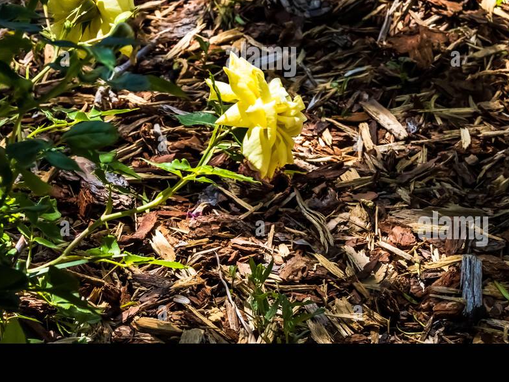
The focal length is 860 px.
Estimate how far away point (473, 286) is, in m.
2.20
